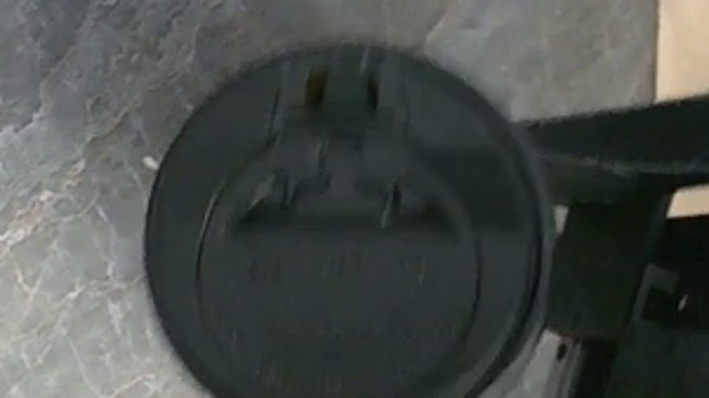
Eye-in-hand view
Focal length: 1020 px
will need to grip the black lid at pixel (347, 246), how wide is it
8.4cm
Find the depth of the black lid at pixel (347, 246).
20.9cm
